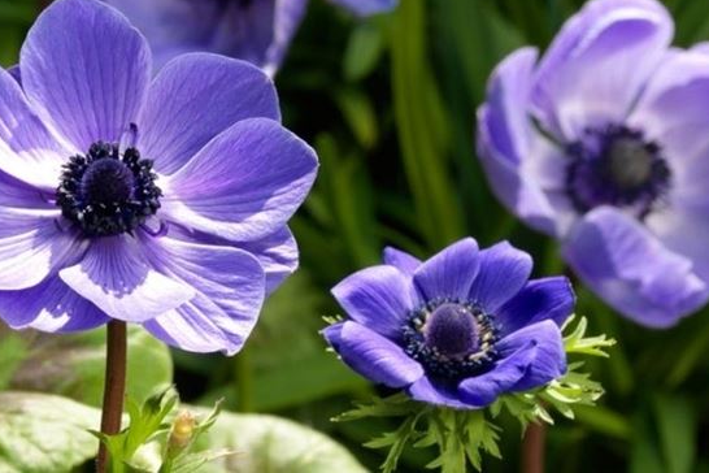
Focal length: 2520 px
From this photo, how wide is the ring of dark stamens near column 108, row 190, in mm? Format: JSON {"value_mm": 16}
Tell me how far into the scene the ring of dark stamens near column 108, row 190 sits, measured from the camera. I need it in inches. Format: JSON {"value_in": 15.5}
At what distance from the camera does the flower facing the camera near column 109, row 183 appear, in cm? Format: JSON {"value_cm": 39.4}
